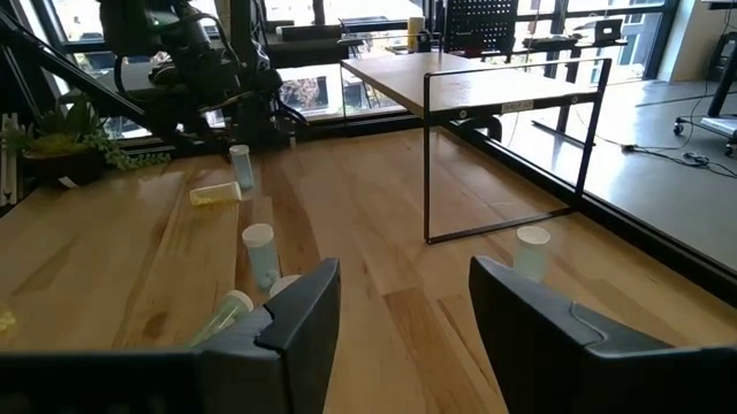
**Is point (154, 167) nearer the camera than point (514, 58) is? Return a boolean.**
True

**Does point (151, 288) or point (646, 71) sit farther from the camera?**
Point (646, 71) is deeper.

**From the camera, how far is point (624, 41)?**
2.64 metres.

**What margin of depth does point (665, 109) have over point (390, 140)?**
About 2.97 metres further away.

